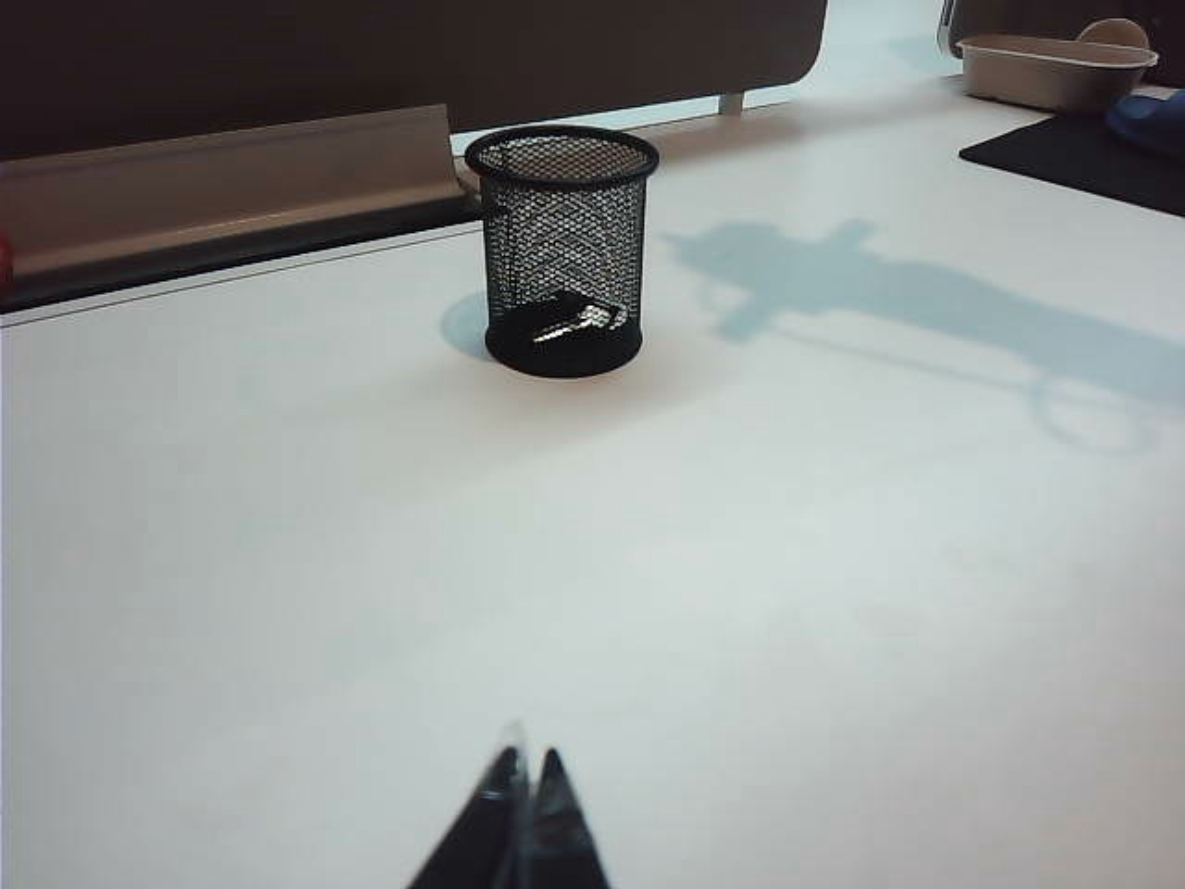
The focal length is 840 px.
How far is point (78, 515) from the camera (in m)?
0.33
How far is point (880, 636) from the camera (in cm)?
28.1
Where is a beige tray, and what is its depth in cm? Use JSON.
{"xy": [1056, 71], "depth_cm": 83.2}
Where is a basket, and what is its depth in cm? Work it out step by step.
Position in the image: (560, 250)
Opposite edges: (541, 377), (564, 126)
Size in the image = √((564 − 541)² + (377 − 126)²) = 252 px
True size ≈ 12.5 cm
Depth = focal length × true size / size in the image = 840 × 12.5 / 252 = 41.7 cm
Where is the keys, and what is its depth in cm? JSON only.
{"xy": [576, 325], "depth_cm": 40.8}
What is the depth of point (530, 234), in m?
0.38
